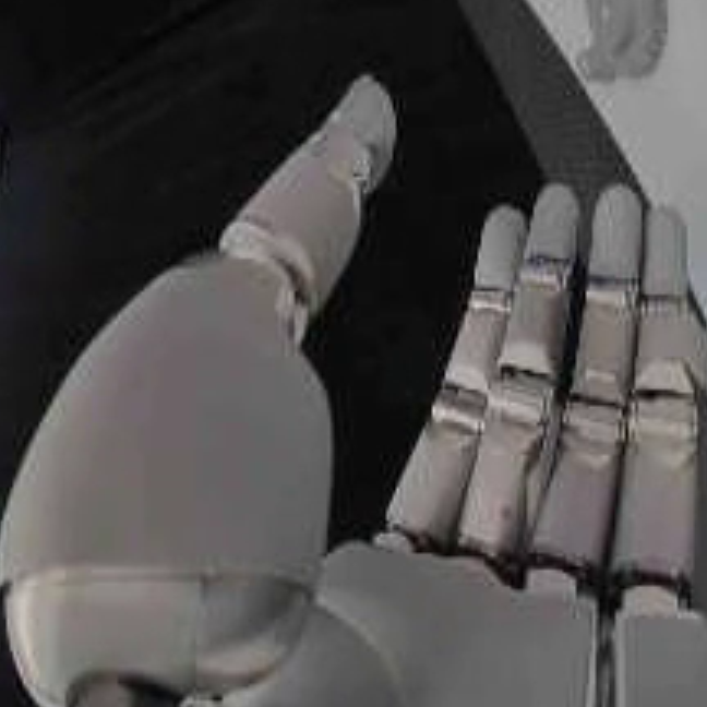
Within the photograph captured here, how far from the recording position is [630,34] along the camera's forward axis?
6.65 inches

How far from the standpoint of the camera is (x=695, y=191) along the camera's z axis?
0.18 m

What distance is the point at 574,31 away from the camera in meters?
0.25

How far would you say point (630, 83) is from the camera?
0.20 metres
